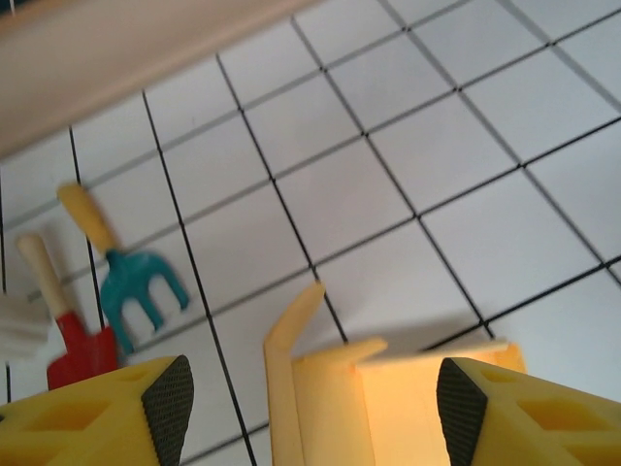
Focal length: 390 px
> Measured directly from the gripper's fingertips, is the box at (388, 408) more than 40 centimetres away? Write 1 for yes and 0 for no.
0
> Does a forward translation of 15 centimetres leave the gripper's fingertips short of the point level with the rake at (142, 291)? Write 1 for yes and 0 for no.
1
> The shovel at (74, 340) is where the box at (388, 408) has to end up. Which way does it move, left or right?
Left.
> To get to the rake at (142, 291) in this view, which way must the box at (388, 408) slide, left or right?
Left.
